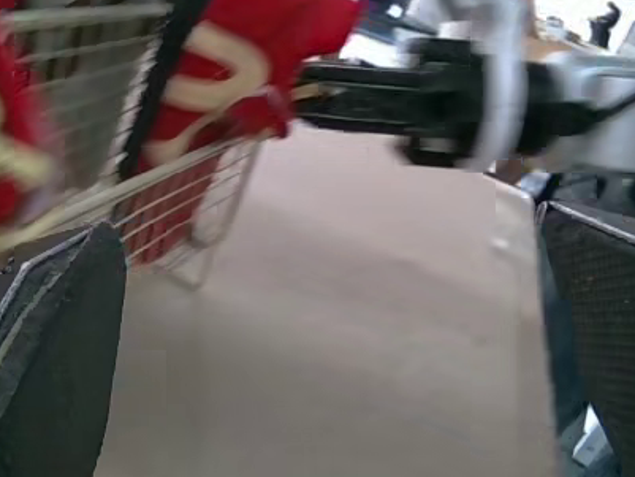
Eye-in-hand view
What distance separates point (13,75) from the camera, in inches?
5.2 inches
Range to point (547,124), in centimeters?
30.2 centimeters
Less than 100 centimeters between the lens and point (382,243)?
yes
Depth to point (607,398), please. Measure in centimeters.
8.9 centimeters
